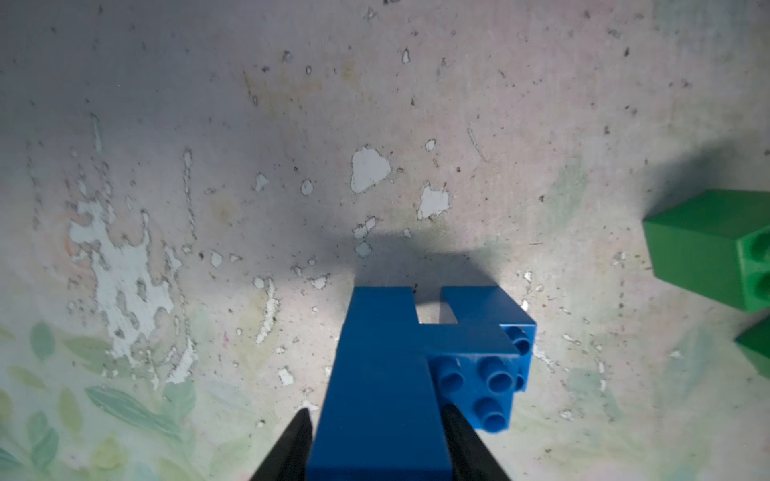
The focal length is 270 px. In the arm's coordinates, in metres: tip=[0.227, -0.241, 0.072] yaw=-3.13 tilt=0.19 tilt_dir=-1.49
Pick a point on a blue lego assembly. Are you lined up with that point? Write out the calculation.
Blue lego assembly: pixel (407, 366)
Going straight down, the gripper lands at: (378, 320)
Gap right in the picture ~ 0.009 m
Gap up in the picture ~ 0.020 m (measured in the arm's xy plane; from this camera angle, the point appears below the landing spot)
Picture right, in the arm's axes = (cos(yaw), sin(yaw)) = (cos(-3.13), sin(-3.13)) = (-1.000, -0.012)
Picture up, in the arm's axes = (-sin(yaw), cos(yaw)) = (0.012, -1.000)
Move = gap right * picture right + gap up * picture up = 0.009 * (-1.000, -0.012) + 0.020 * (0.012, -1.000) = (-0.009, -0.020) m
Goal = tip + move = (0.227, -0.241) + (-0.009, -0.020) = (0.218, -0.261) m
Distance to move = sqrt((-0.009)**2 + (-0.020)**2) = 0.022 m
Lined up (within 0.02 m)? 0.022 >= 0.02, so no
